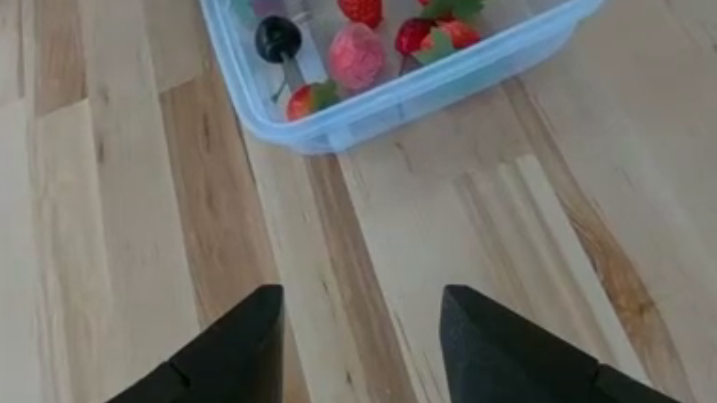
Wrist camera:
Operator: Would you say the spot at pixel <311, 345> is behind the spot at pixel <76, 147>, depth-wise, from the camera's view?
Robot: no
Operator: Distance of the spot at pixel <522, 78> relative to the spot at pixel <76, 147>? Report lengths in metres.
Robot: 0.248
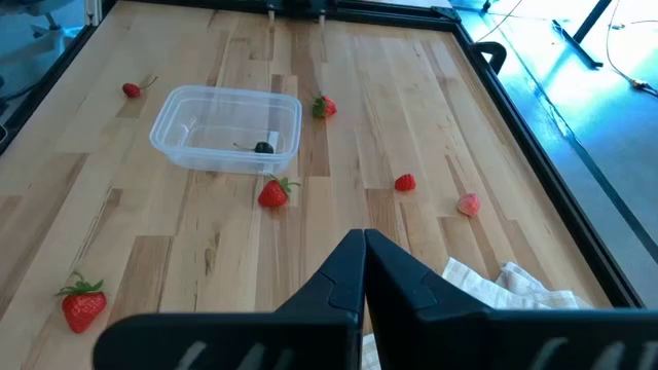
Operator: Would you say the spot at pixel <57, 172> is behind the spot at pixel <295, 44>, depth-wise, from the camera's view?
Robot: no
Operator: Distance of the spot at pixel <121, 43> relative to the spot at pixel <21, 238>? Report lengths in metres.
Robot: 0.376
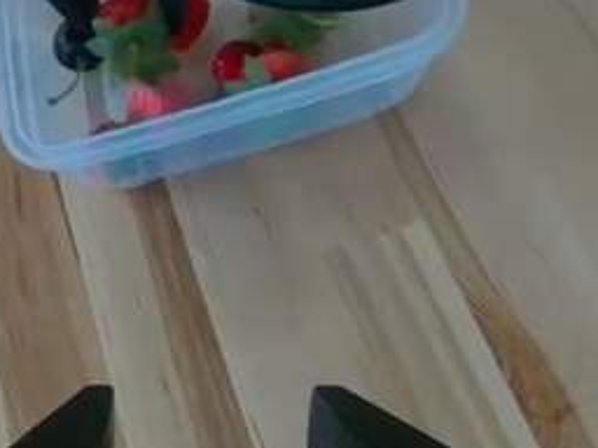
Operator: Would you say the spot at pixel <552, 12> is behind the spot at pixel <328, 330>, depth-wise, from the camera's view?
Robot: yes
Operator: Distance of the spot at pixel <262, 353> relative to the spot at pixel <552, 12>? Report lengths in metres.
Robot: 0.181
